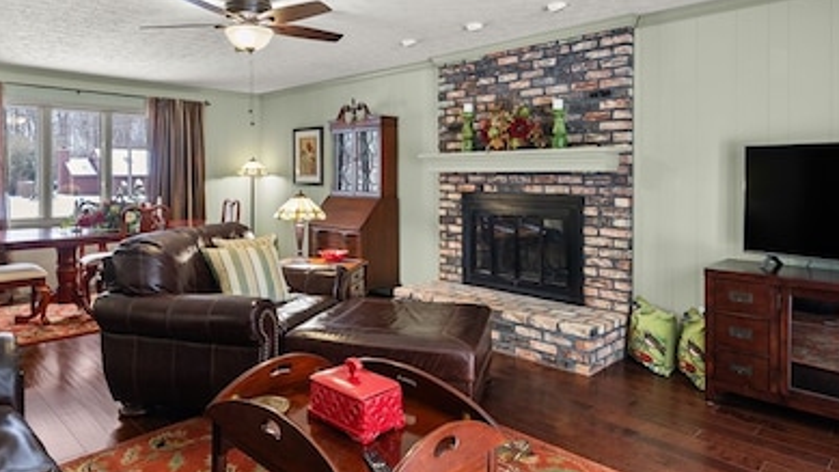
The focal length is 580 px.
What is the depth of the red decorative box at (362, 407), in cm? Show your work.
Opposite edges: (307, 407), (404, 408)
Real span: about 30.3 cm
Apparent span = sqrt((404 - 307)^2 + (408 - 407)^2) = 97 px
Distance = focal length * real span / apparent span = 580 * 30.3 / 97 = 181.2 cm
